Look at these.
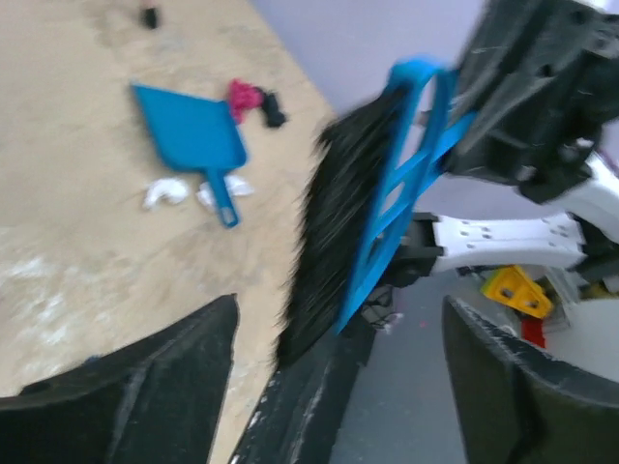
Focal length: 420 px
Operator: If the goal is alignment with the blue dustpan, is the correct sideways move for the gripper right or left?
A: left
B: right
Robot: A
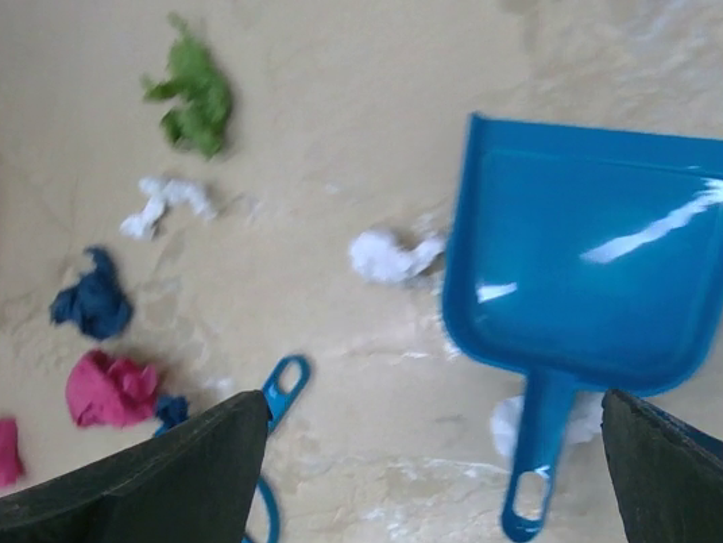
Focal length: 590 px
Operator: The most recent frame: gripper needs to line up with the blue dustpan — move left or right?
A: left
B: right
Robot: B
